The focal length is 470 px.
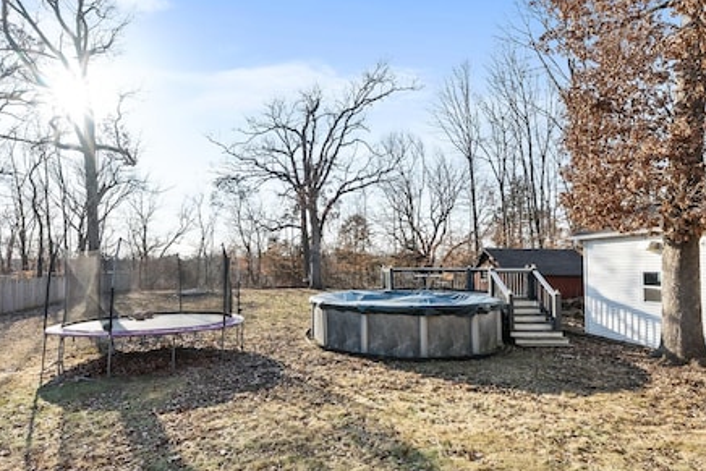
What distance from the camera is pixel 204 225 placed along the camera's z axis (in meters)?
34.6

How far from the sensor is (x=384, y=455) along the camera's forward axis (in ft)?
14.1

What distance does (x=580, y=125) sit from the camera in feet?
29.5

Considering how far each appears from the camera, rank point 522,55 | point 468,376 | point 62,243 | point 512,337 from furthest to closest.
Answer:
point 62,243, point 522,55, point 512,337, point 468,376

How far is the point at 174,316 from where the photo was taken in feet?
29.4

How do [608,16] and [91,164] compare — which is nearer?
[608,16]

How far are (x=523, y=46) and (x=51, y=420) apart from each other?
1865 cm

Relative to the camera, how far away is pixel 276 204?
2647cm

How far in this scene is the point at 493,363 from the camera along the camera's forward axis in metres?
8.50

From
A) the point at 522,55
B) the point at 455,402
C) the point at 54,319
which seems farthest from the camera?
the point at 522,55

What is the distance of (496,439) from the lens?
15.9 feet

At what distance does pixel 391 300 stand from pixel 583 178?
4.36 m

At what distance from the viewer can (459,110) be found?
90.5 feet

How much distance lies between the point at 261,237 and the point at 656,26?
2503cm

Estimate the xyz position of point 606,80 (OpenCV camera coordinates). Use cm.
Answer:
(419, -259, 860)

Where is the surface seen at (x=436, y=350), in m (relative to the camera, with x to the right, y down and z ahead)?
(1.44, 2.07, 8.56)

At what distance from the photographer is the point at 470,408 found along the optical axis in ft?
19.4

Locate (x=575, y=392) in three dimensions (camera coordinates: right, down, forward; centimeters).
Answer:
(304, 220, 687)

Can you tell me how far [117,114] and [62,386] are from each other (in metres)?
12.1

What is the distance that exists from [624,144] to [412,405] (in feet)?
19.3

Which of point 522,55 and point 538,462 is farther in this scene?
point 522,55

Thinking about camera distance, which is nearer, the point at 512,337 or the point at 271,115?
the point at 512,337

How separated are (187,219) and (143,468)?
106ft
